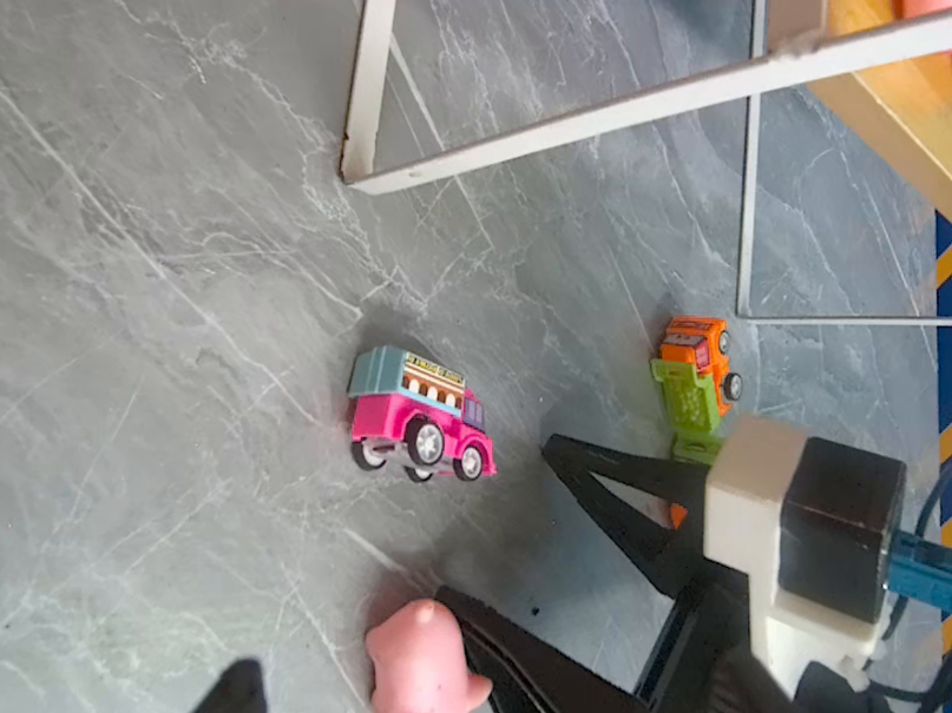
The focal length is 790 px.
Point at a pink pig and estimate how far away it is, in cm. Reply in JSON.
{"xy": [426, 687], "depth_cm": 25.2}
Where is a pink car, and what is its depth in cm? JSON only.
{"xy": [419, 413], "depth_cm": 25.1}
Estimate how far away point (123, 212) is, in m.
0.215
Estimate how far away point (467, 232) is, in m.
0.309
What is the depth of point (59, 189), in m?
0.204
